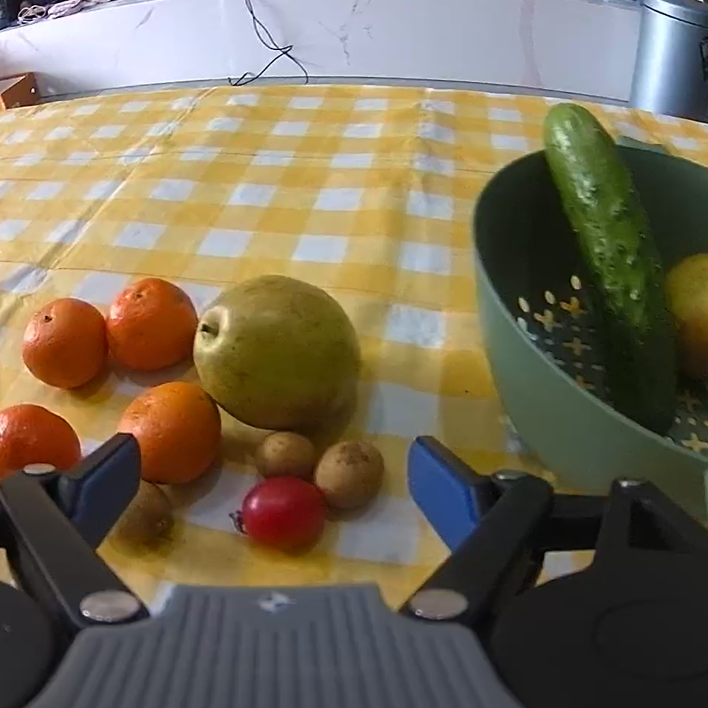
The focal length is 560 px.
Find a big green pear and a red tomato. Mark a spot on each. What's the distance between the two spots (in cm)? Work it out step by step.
Big green pear: pixel (278, 354), depth ≈ 20.4 cm
Red tomato: pixel (285, 512), depth ≈ 19.0 cm
Difference across the image ≈ 5.6 cm
Depth difference = 20.4 - 19.0 = 1.4 cm
Total distance = √(difference across the image² + depth difference²) = √(5.6² + 1.4²) = 5.8 cm
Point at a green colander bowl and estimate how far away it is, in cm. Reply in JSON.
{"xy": [547, 429], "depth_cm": 17.0}
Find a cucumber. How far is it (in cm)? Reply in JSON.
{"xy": [606, 257], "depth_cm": 20.4}
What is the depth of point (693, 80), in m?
1.08
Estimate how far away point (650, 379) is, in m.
0.19
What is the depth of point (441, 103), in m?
0.47
